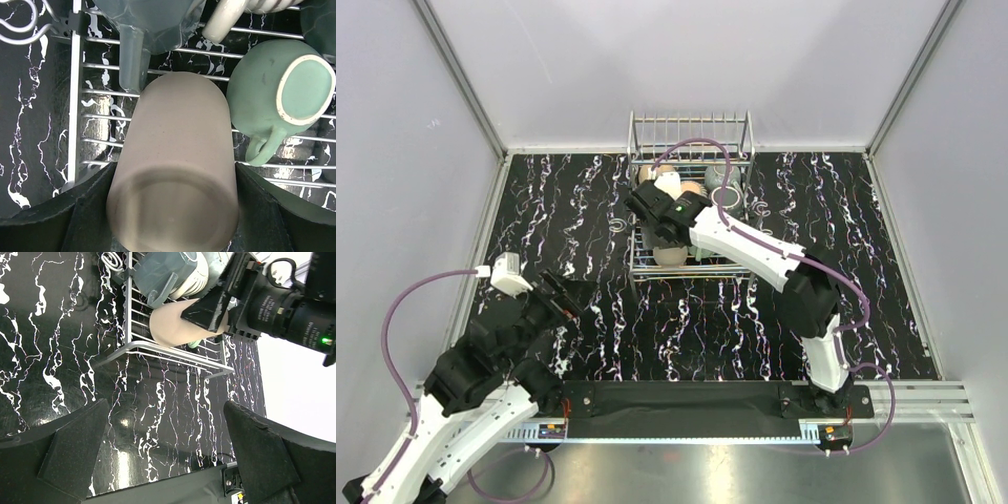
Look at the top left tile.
Not the pixel distance, the real one: how far is the beige cup near (177, 135) from the green mug near (289, 91)? I need it in inches. Answer: 4.0 inches
Not the pixel distance, the real one: how far is the grey-blue mug near (152, 17) from the dish rack near (76, 98)? I need it in inches. Answer: 4.4 inches
Not the pixel distance, the real one: how far is the spot at (72, 57) from the spot at (267, 165)? I need it in inches. Answer: 9.3 inches
Not the pixel distance, the real one: how far is the spot at (110, 221) from the spot at (249, 135)? I need it in inches. Answer: 5.7 inches
Not the pixel distance, the real one: how far is the spot at (316, 106) from the spot at (9, 193)? I need it in inches. Answer: 13.6 inches
The grey-blue mug near (152, 17) vs the dish rack near (76, 98): is the first one farther from the camera? Answer: nope
Which one is closer to the lens, the spot at (267, 165) or the green mug near (289, 91), in this image? Answer: the green mug near (289, 91)
